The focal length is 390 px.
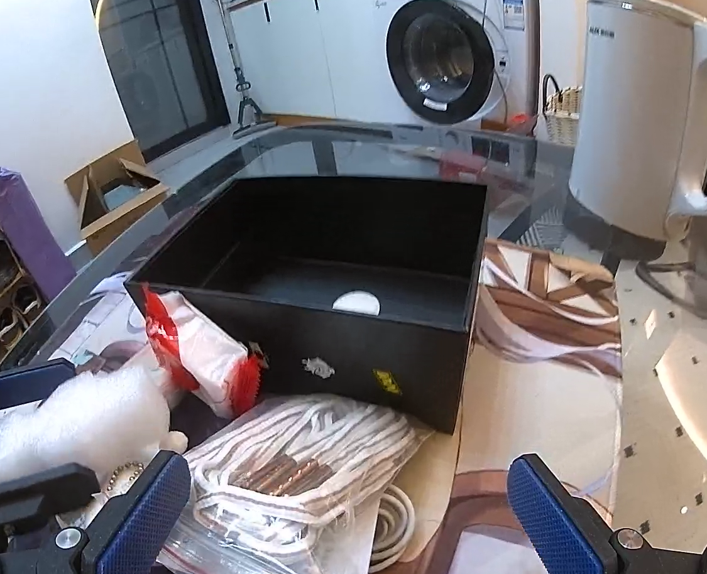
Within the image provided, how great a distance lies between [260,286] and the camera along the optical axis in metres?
0.271

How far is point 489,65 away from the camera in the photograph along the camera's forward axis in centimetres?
98.6

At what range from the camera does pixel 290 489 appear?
118 mm

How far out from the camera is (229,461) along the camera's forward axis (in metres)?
0.125

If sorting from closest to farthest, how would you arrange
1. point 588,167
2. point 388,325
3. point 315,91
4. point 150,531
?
point 150,531 < point 388,325 < point 588,167 < point 315,91

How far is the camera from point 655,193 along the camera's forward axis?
25.9 cm

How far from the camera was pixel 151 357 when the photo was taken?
24.0 centimetres

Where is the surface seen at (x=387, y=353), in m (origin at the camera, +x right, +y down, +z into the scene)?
(0.013, 0.025, 0.145)

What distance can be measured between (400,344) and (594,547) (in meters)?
0.096

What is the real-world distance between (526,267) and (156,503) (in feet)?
0.865

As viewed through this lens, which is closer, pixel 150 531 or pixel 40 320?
pixel 150 531

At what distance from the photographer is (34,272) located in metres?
0.964

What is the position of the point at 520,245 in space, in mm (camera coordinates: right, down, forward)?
(130, -36, 282)

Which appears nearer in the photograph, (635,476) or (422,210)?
(422,210)

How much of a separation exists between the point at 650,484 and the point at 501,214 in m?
0.584

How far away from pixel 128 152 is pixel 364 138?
1182 mm

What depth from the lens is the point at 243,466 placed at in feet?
0.407
